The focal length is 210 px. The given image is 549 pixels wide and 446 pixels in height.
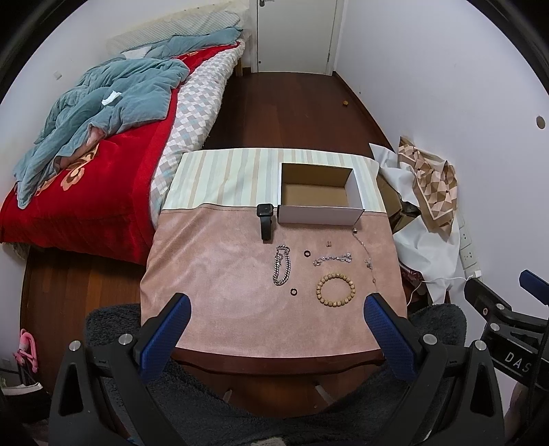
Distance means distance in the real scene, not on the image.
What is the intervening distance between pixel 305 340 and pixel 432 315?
281mm

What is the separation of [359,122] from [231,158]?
4.513 feet

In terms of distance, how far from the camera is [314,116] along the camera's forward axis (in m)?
1.435

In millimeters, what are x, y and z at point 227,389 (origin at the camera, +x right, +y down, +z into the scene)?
(-190, 612, 638)

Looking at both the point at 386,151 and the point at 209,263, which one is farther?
the point at 386,151

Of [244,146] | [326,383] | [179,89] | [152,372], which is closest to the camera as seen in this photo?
[152,372]

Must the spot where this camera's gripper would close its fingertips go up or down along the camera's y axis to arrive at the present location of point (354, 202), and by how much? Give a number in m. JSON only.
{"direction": "up", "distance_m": 0.105}

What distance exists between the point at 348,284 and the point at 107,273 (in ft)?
3.649

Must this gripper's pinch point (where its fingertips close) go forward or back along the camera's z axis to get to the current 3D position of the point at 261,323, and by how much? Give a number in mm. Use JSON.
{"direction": "forward", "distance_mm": 239}

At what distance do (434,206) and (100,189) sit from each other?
1.233m

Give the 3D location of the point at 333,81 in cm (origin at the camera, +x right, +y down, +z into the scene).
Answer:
(64.0, -170.3, 185.2)

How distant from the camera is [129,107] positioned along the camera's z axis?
0.539 metres

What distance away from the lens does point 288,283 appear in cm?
40.8

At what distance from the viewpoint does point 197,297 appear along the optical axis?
385 mm

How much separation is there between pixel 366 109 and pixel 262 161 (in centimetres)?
145.3

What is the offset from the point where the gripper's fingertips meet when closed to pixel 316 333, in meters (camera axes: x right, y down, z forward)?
(0.077, 0.156, 0.232)

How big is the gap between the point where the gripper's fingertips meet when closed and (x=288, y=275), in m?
0.289

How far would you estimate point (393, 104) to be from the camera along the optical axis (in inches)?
41.62

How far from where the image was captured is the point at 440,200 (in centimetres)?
70.0

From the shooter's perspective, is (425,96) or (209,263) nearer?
(209,263)

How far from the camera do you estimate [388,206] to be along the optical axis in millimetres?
875

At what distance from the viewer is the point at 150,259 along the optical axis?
0.416 meters

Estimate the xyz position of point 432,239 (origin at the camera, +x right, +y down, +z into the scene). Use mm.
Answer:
(691, 31, 740)

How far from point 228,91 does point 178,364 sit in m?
2.070

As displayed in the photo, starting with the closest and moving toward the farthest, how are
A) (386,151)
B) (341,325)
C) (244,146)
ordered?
(341,325) → (386,151) → (244,146)

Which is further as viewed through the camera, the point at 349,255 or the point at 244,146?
the point at 244,146

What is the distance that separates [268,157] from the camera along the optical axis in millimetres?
565
